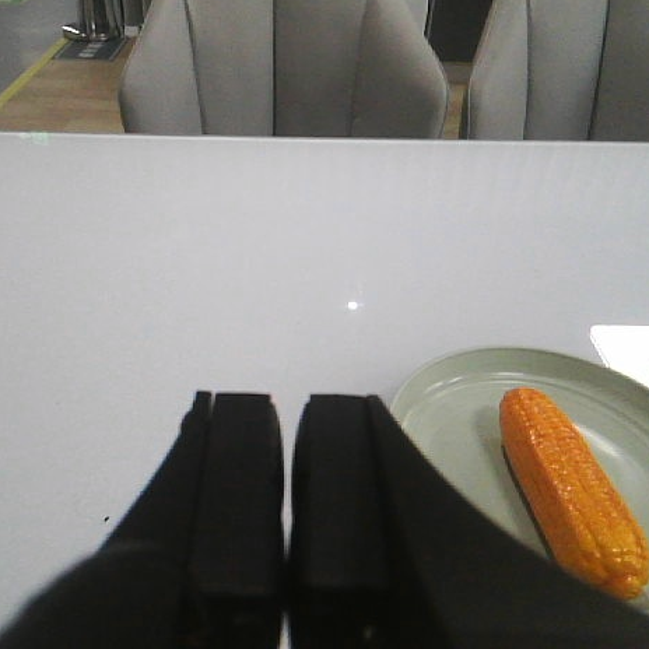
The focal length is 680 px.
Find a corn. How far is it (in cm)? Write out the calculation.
Position in the image: (593, 536)
Endpoints: (506, 394), (632, 598)
Span in the image = sqrt((632 - 506)**2 + (598 - 394)**2) = 240 px
Actual span ~ 12.9 cm
Depth = focal length * actual span / span in the image = 680 * 12.9 / 240 = 36.5 cm
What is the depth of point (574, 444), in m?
0.39
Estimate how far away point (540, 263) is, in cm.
62.7
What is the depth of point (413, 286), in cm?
59.4
